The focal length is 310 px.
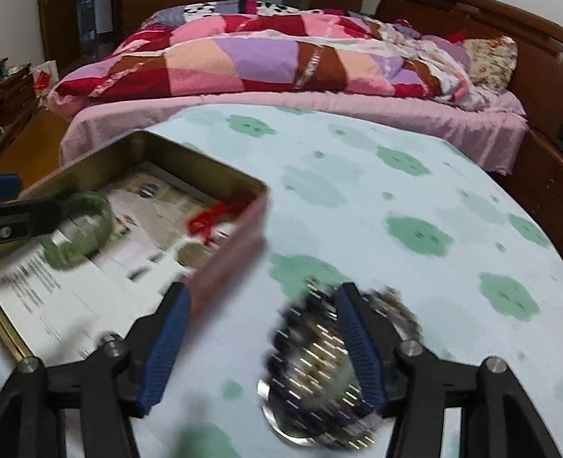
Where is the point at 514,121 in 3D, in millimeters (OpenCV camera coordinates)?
(1135, -486, 1101)

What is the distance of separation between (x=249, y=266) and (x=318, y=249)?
57 millimetres

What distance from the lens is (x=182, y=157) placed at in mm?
252

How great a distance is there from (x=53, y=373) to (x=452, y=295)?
10.06 inches

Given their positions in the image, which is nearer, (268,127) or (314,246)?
(314,246)

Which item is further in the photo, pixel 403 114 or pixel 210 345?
pixel 403 114

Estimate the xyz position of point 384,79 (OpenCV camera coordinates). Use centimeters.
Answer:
(37.7, -52.6, 96.7)

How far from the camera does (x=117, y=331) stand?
0.17 metres

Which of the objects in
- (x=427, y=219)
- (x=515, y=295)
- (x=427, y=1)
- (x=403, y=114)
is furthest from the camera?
(x=427, y=1)

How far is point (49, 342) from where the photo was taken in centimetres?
14.3

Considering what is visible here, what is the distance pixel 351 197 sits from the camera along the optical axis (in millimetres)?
293

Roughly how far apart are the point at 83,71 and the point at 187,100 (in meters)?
0.38

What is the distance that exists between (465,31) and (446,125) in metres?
1.08

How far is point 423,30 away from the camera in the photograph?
1.74 meters

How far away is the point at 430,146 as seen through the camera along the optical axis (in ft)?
1.24

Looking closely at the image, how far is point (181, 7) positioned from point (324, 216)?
2.03 metres

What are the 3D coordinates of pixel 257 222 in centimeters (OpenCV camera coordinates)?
(-1.7, -0.4, 21.5)

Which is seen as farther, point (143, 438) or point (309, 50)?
point (309, 50)

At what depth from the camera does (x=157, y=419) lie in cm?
13.6

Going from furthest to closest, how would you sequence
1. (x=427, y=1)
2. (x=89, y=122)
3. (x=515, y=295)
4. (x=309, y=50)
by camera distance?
(x=427, y=1), (x=309, y=50), (x=89, y=122), (x=515, y=295)

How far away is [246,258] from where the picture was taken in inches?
8.76

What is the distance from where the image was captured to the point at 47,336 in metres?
0.15

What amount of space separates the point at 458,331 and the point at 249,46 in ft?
3.00
